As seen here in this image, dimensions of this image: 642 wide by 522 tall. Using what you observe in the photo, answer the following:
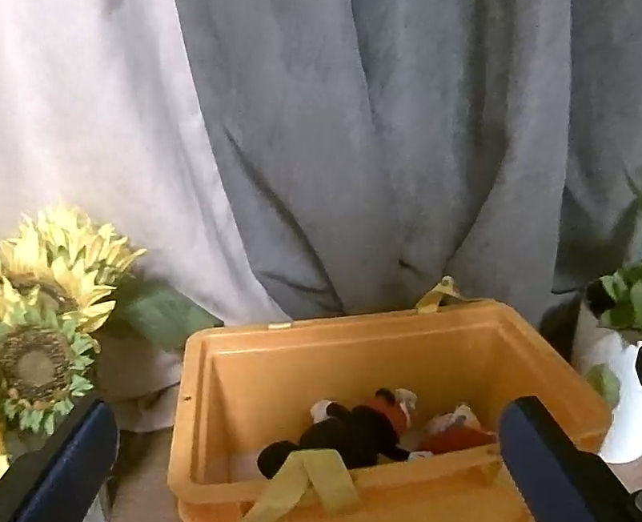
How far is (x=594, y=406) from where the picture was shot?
0.295 meters

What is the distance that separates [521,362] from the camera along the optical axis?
15.17 inches

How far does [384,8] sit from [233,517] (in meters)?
0.375

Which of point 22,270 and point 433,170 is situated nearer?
point 22,270

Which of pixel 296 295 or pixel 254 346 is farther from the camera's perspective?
pixel 296 295

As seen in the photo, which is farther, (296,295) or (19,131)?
(296,295)

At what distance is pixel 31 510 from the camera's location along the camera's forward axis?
0.065m

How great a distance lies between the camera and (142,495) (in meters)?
0.405

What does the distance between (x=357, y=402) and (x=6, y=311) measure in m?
0.311

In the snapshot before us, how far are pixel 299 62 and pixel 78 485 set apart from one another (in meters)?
0.338

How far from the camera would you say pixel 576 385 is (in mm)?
321

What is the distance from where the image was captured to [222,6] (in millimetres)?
365

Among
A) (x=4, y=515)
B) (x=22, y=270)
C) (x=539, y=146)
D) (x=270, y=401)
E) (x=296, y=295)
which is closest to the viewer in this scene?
(x=4, y=515)

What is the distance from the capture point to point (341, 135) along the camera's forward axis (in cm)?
38.3

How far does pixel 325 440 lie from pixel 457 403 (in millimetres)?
162

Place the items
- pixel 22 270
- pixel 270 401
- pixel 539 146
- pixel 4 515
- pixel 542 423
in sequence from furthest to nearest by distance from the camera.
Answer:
pixel 270 401
pixel 539 146
pixel 22 270
pixel 542 423
pixel 4 515

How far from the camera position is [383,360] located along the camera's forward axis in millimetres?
431

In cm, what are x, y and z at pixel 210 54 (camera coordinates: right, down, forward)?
(-9.8, -18.4, 40.5)

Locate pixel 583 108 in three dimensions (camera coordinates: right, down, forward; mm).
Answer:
(274, -159, 446)

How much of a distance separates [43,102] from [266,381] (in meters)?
0.309

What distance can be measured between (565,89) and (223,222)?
34.1 cm

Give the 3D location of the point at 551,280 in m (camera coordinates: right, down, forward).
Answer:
(0.242, 0.020, 0.479)

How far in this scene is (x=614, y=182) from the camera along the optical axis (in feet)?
1.469
